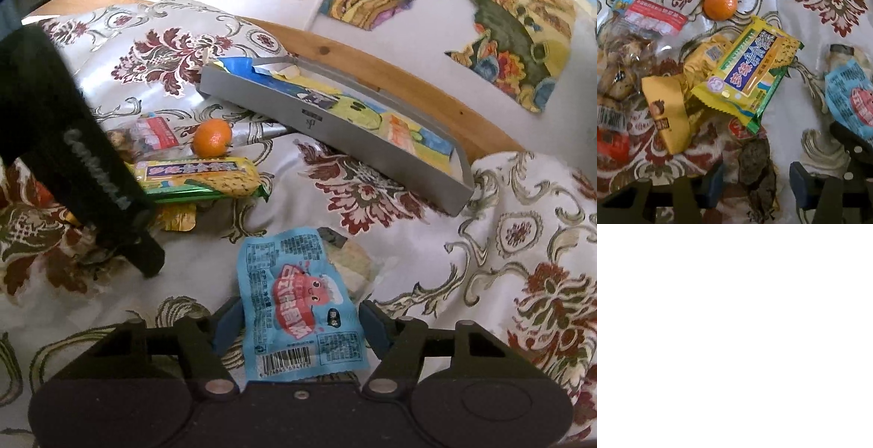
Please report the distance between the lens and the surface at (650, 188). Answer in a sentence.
Measured from the camera, the surface at (650, 188) is 3.5 inches away.
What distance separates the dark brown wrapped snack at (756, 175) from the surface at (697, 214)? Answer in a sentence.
A string stretched from the dark brown wrapped snack at (756, 175) to the surface at (697, 214) would measure 3.0 inches.
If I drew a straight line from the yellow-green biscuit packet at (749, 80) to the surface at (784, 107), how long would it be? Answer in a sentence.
Between the yellow-green biscuit packet at (749, 80) and the surface at (784, 107), the distance is 1.9 inches.
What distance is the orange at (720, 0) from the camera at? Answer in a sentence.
The camera depth at the orange at (720, 0) is 7.2 inches.
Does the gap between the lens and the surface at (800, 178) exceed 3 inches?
yes
